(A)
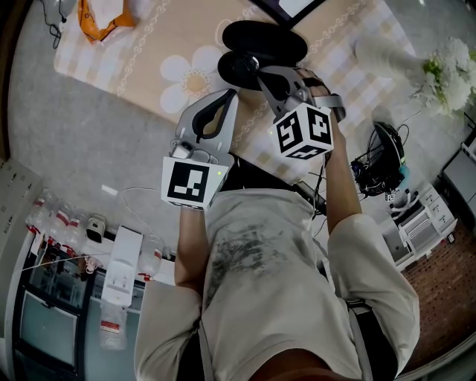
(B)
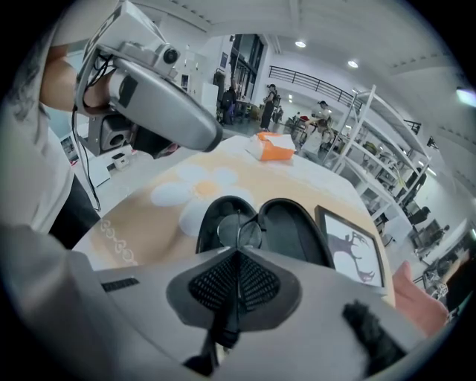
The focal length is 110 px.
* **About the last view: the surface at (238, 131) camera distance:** 2732 millimetres.
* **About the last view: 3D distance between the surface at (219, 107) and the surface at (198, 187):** 3342 millimetres.
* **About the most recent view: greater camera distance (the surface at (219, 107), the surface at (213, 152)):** The surface at (219, 107).
